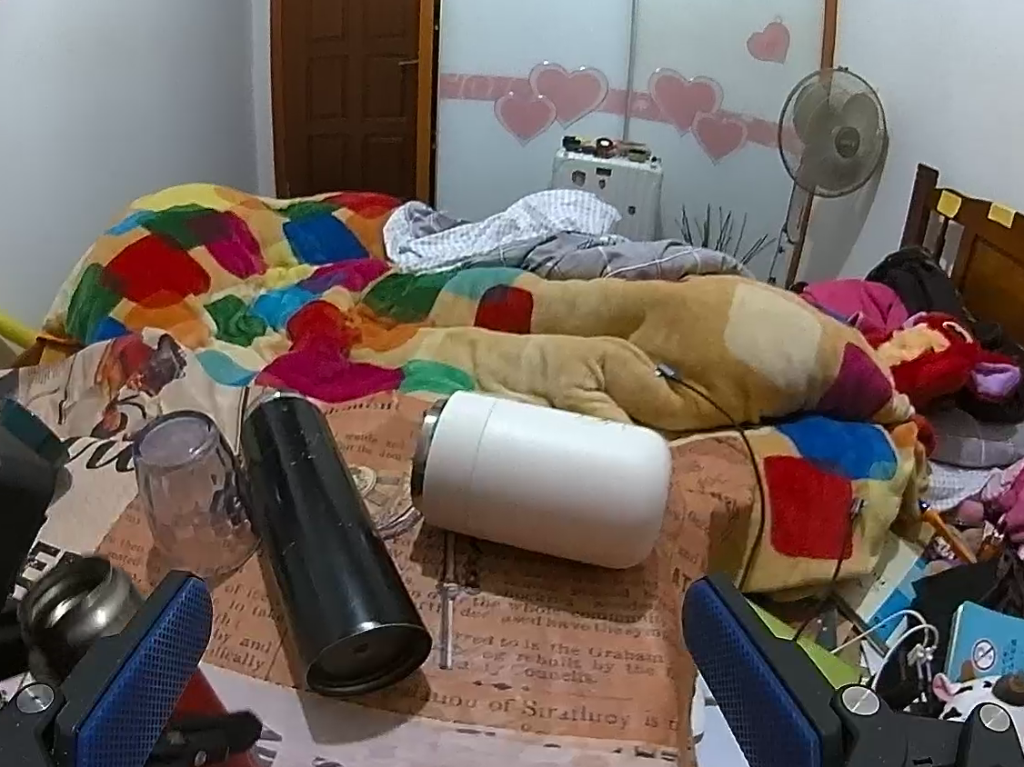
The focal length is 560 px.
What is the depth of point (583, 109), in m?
1.808
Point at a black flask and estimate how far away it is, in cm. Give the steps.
Location: (333, 541)
Edge pixels: (270, 570), (373, 521)
Size in the image = sqrt((373 - 270)**2 + (570 - 521)**2) = 114 px
Actual size ~ 5.9 cm
Depth = focal length * actual size / size in the image = 560 * 5.9 / 114 = 29.0 cm
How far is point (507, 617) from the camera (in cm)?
30.2
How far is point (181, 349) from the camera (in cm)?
60.5
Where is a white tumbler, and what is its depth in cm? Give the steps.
Location: (542, 491)
Edge pixels: (414, 452), (665, 507)
Size in the image = sqrt((665 - 414)**2 + (507 - 452)**2) = 257 px
Actual size ~ 14.0 cm
Depth = focal length * actual size / size in the image = 560 * 14.0 / 257 = 30.5 cm
